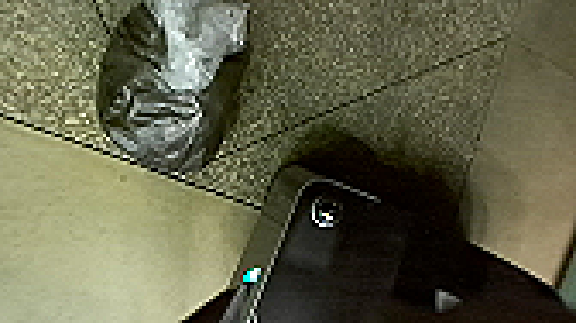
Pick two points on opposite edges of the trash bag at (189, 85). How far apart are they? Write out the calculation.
Real size ≈ 25.8 cm
Edge pixels: (101, 85), (238, 85)
Size in the image = 238 - 101 = 137 px
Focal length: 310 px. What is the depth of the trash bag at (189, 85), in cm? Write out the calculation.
Distance = focal length * real size / size in the image = 310 * 25.8 / 137 = 58.4 cm
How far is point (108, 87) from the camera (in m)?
0.590
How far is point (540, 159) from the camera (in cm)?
101.5
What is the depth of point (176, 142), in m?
0.610
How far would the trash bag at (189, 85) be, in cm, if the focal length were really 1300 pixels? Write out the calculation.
Distance = focal length * real size / size in the image = 1300 * 25.8 / 137 = 244.8 cm
